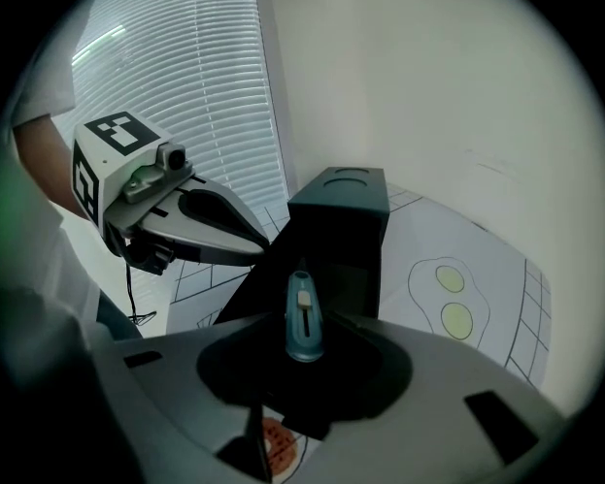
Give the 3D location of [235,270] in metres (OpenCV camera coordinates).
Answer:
(-0.106, 0.045, 0.219)

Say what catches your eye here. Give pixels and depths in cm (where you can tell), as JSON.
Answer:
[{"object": "round orange drawing", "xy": [276, 443]}, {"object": "long black box", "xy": [336, 248], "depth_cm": 23.0}, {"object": "teal utility knife", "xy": [303, 308]}]

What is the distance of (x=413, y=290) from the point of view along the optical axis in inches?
5.81

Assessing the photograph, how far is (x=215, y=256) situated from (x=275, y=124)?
37.1 cm

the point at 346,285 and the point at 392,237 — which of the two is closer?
the point at 346,285

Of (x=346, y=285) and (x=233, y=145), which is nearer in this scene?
(x=346, y=285)

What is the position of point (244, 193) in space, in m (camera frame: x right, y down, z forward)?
(-0.165, -0.137, 0.388)

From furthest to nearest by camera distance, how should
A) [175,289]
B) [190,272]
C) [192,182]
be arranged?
[190,272] → [175,289] → [192,182]

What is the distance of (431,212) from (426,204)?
0.044 metres

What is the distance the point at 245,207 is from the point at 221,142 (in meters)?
0.292

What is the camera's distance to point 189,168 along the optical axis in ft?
0.393

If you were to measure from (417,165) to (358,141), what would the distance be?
0.665 feet

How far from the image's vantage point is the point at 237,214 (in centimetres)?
13.2

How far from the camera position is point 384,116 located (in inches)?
12.42

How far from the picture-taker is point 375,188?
22.3 cm

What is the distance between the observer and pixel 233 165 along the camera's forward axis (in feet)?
1.110

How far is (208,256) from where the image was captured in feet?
0.346

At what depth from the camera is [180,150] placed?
95mm
